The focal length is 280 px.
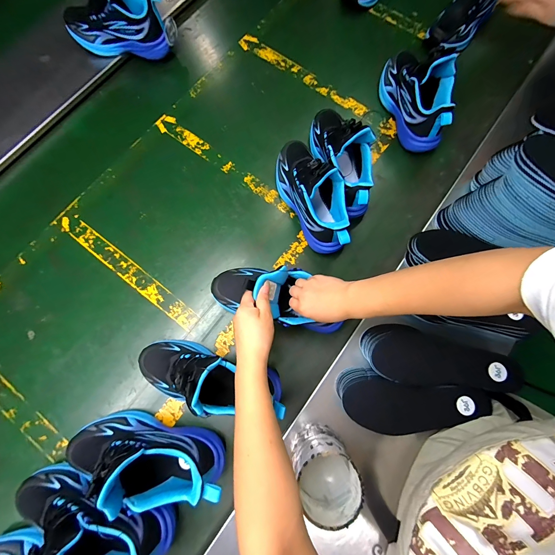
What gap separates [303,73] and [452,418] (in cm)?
76.0

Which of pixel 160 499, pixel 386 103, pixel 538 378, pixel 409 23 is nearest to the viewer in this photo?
pixel 160 499

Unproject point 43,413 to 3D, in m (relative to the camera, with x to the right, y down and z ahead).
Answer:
(-0.407, 0.237, 0.478)

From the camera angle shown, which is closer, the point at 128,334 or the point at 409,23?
the point at 128,334

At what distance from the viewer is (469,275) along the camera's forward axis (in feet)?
0.852

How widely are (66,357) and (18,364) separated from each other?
0.287 feet

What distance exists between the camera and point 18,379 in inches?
19.38

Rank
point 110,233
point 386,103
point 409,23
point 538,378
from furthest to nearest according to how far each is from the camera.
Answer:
point 409,23 > point 386,103 > point 110,233 > point 538,378

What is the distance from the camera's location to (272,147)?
1.964 feet

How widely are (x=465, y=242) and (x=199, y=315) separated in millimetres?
479

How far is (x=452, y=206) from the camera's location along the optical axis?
0.517 m

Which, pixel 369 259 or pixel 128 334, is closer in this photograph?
pixel 128 334

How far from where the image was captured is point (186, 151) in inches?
23.69

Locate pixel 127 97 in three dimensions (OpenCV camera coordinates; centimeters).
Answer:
(-35.5, -42.5, 65.1)

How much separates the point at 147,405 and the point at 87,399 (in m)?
0.105

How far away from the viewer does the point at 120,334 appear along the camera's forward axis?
0.509m

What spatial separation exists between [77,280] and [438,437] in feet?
2.233

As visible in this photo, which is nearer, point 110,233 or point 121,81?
point 110,233

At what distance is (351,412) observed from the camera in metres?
0.414

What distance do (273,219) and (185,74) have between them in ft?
1.456

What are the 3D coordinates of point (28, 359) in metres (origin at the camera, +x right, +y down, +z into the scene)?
(-0.453, 0.149, 0.500)

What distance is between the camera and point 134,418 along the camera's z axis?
1.471 ft

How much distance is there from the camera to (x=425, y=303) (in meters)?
0.294
